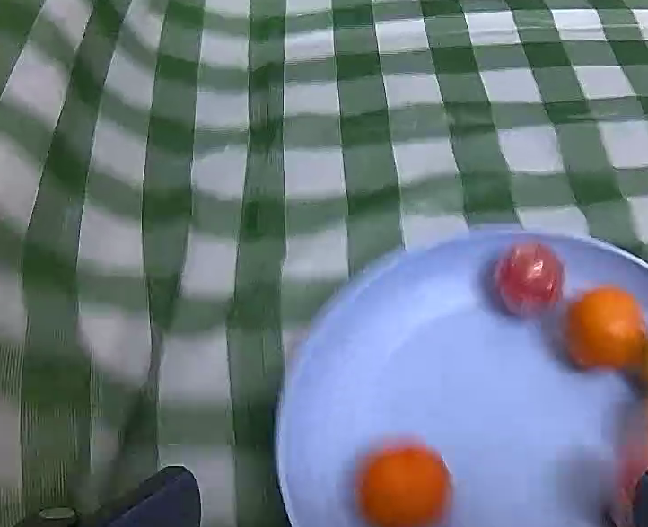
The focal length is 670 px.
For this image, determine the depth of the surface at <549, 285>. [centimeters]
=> 28.5 cm or so.
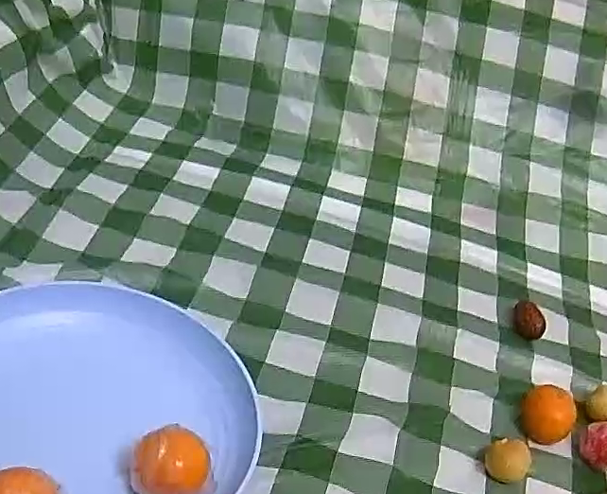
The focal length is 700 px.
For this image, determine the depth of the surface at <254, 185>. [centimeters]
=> 60.7 cm or so.
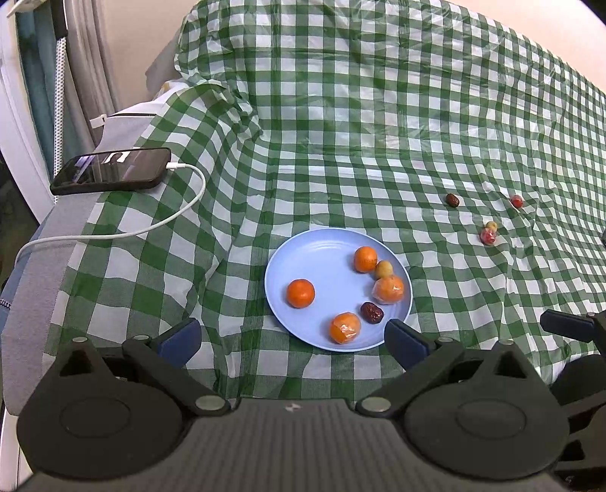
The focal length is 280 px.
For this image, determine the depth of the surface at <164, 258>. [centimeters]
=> 27.1 cm or so.
